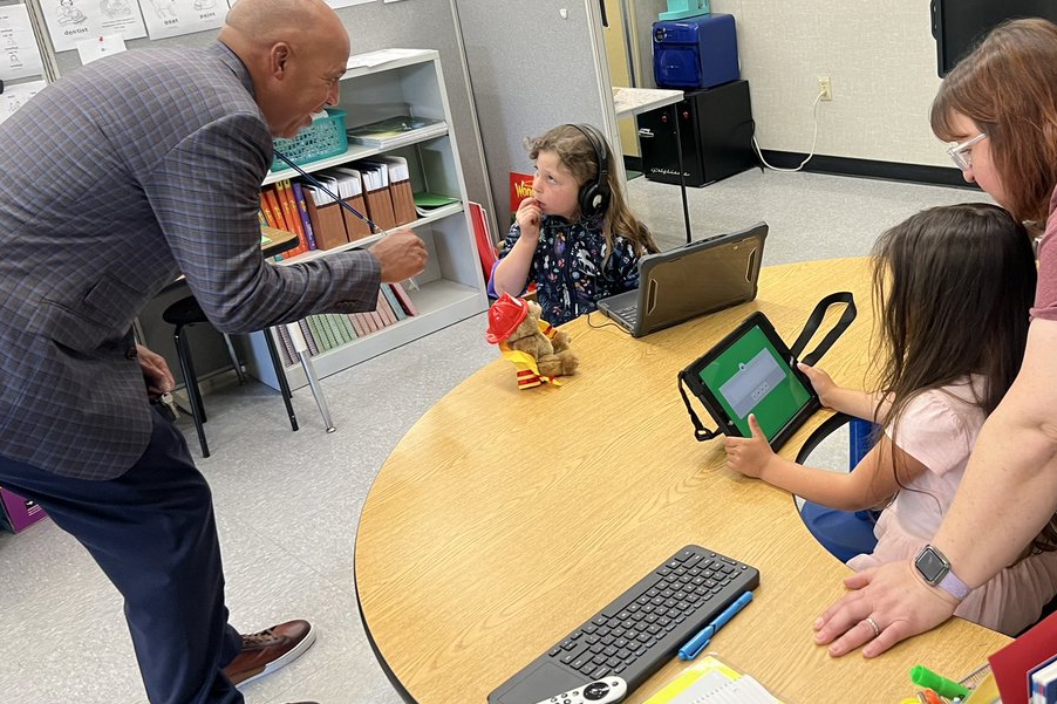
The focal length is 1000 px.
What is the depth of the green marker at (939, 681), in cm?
92.5
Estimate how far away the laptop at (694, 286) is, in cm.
198.1
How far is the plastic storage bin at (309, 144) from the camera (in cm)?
354.3
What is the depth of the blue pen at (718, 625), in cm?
115.8
